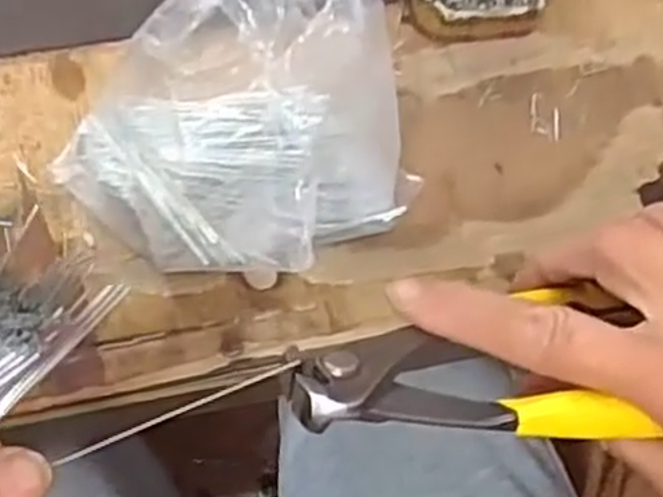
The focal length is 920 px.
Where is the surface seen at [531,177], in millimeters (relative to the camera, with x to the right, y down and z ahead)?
(86, -30, 420)

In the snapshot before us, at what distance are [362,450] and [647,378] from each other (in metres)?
0.219

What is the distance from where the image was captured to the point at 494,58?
443 millimetres

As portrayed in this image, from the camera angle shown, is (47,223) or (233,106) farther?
(47,223)

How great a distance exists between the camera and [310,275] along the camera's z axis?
1.287ft

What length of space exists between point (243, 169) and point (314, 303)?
0.068 metres

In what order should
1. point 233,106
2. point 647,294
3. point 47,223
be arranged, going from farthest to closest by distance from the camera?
1. point 47,223
2. point 233,106
3. point 647,294

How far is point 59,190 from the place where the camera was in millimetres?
396

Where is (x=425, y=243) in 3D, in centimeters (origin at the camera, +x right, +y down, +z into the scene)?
(3.9, -0.2, 40.3)

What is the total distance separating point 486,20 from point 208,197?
15.7 centimetres

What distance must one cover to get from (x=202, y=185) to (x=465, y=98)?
5.47 inches

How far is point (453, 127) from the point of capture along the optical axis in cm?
42.6

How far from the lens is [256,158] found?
0.350 m

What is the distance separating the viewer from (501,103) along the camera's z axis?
1.423ft

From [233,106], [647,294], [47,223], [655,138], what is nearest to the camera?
[647,294]

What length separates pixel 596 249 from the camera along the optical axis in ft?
0.931

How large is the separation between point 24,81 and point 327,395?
0.834 feet

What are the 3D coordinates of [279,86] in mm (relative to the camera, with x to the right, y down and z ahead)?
(-20, -60, 348)

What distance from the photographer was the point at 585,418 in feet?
0.838

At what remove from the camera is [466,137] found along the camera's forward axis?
1.395 feet

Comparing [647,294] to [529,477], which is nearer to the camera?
[647,294]

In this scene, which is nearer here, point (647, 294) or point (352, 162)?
point (647, 294)

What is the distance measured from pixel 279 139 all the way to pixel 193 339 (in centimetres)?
9.1
